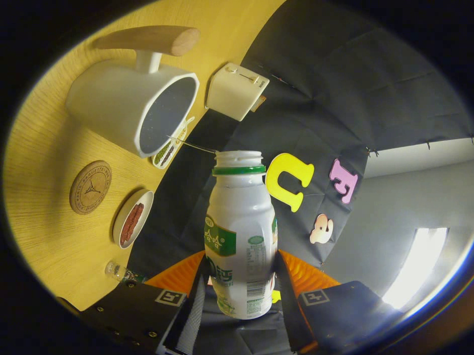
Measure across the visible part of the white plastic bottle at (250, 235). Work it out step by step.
Actual size: about 5.2 cm
Endpoints: (204, 235), (277, 235)
Size in pixels = 277 - 204 = 73 px
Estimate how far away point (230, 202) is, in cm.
10.4
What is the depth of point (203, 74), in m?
0.329
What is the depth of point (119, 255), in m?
0.389
